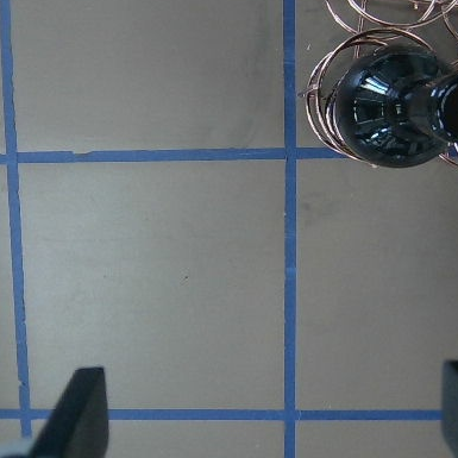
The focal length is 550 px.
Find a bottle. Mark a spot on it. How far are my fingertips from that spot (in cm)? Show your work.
Where the fingertips would meet: at (270, 371), depth ≈ 16.0 cm
Bottle: at (402, 106), depth ≈ 27.5 cm
Ahead = object depth − fingertip depth = 27.5 − 16.0 = 11.5 cm
Right of the fingertips ≈ 7.4 cm
Down from the fingertips ≈ -9.1 cm
Straight-line distance = √(ahead² + right² + down²) = √(11.5² + 7.4² + (-9.1)²) = 16.4 cm
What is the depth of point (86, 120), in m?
0.483
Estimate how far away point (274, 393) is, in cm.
50.2
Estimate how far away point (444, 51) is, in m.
0.467
